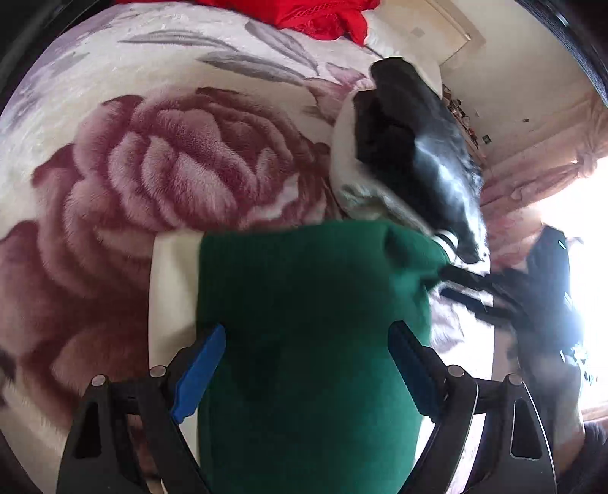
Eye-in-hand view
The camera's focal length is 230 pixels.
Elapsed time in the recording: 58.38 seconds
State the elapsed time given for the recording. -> 58.38 seconds
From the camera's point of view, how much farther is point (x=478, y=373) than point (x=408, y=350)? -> 30.7 centimeters
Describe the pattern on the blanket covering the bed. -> large flowers and leaves
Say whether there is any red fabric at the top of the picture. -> yes
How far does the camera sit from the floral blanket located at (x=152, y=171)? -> 17.0 centimeters
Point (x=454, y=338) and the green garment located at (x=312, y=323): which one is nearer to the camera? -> the green garment located at (x=312, y=323)
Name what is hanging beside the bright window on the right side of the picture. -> a curtain
